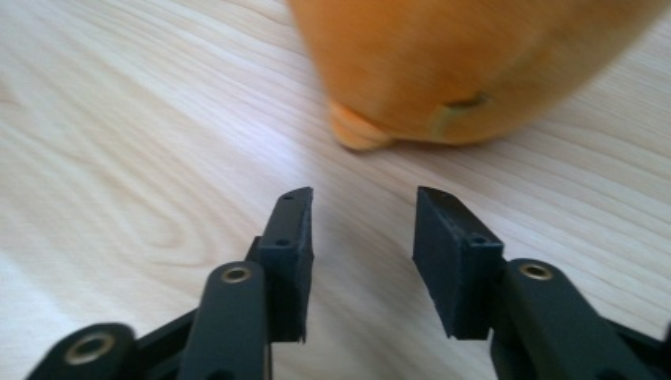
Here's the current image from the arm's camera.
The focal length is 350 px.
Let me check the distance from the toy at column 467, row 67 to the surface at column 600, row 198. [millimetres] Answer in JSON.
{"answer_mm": 83}
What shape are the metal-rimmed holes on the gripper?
The metal-rimmed holes on the gripper are round.
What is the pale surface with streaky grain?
A wood-look surface
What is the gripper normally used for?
It is used for grasping and holding objects.
